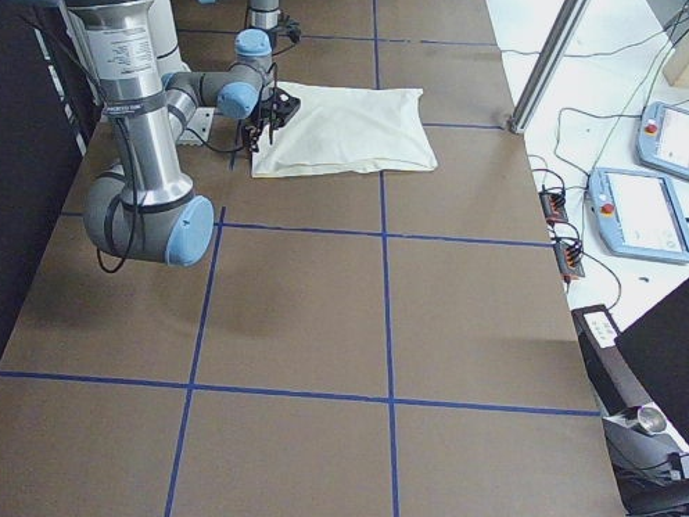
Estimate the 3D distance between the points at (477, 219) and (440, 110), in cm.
40.8
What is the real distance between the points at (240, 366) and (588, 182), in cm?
112.8
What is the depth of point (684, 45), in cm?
167.7
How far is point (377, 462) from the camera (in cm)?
94.1
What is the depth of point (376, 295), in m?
1.14
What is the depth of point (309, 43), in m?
1.69
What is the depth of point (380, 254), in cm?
120.5
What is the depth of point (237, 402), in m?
1.00
